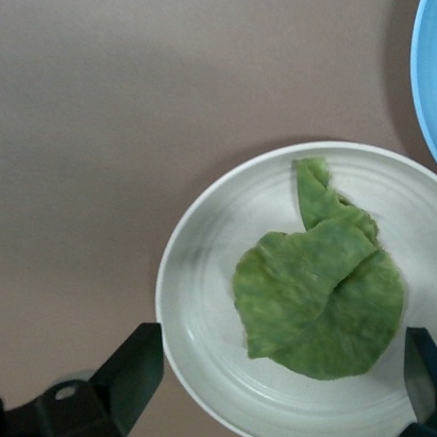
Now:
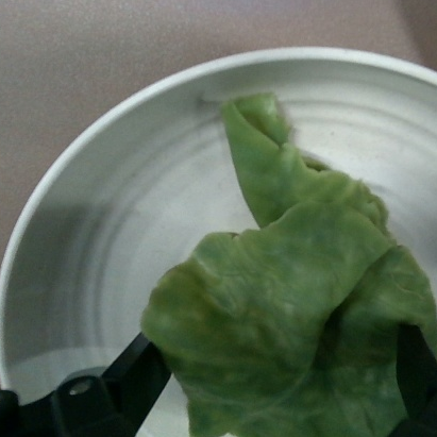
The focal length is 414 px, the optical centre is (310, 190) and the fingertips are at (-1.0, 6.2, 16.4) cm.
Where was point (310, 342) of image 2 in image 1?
[324, 297]
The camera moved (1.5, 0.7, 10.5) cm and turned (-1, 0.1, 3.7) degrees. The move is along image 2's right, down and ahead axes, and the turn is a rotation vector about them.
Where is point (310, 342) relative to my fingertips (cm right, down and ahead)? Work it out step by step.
In image 1: (324, 297)
Lens distortion: small
Without the rotation = (324, 297) rotated by (1, -0.1, -3.7) degrees = (330, 288)
Parallax in y = 288 - 342 = -54 px
Pixels from centre = 288 - 190 = 98 px
Depth = (focal length × move down - pixels from centre × move ahead) / parallax = (414 × 0.7 - 98 × 10.5) / (-54) = (289.8 - 1029) / (-54) = -739.2 / (-54) = 13.7 cm
Right of the camera = (x - centre x) × depth / focal length = (310 - 310) × 13.7 / 414 = 0.0 cm
Down from the camera = (y - centre y) × depth / focal length = (342 - 190) × 13.7 / 414 = 5.0 cm
From the fingertips = (right, down, depth) - fingertips = (0.0, 5.0, 13.7) - (-1.0, 6.2, 16.4) = (1.0, -1.2, -2.7) cm
Between the fingers? maybe
